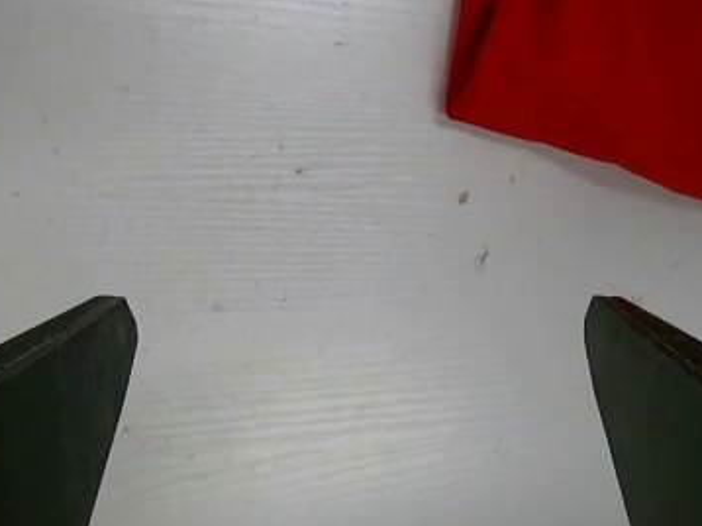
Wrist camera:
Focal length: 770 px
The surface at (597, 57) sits 0.31 metres from the camera.
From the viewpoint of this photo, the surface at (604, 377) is 0.14 metres away.
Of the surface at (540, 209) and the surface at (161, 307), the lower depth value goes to the surface at (161, 307).
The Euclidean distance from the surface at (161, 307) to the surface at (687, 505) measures 0.20 metres.
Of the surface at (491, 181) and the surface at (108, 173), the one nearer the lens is the surface at (108, 173).
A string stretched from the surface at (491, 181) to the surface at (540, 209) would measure 0.03 metres.
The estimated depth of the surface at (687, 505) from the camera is 0.10 metres.
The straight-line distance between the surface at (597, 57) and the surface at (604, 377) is 0.21 metres.
